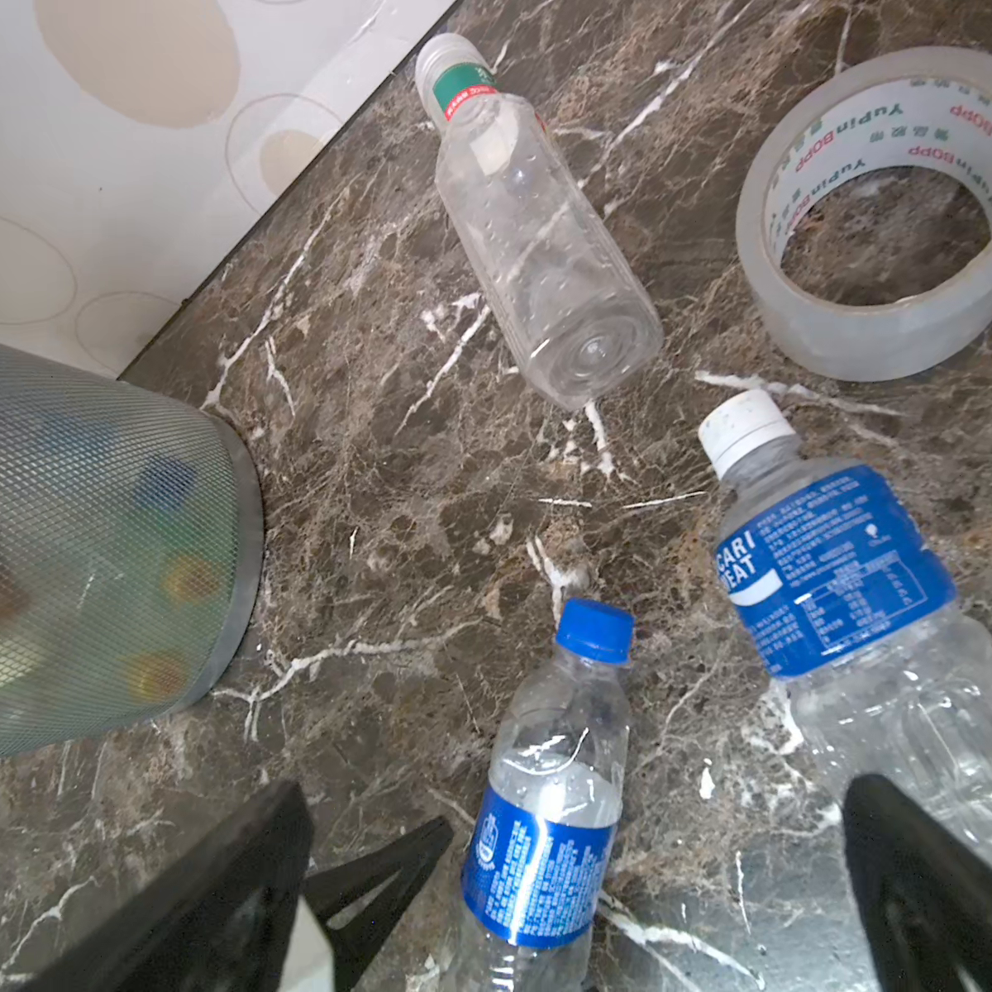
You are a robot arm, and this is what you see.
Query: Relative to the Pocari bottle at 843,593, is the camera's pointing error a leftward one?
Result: yes
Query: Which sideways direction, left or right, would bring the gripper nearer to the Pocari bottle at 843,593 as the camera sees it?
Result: right
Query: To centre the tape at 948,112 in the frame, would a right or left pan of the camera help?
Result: right
